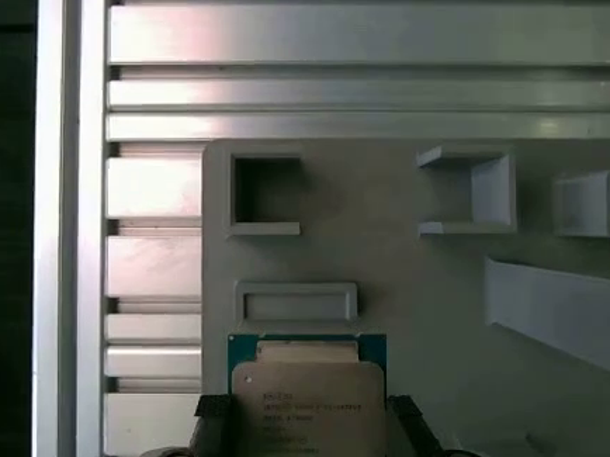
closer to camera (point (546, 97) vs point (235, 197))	Point (235, 197).
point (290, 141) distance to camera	0.28 m.
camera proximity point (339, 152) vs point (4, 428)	Point (339, 152).
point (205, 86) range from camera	0.28 m.
